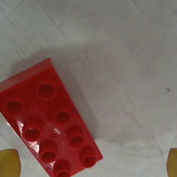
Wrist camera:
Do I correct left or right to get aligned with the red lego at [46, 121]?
left

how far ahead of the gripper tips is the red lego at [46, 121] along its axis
about 0.013 m

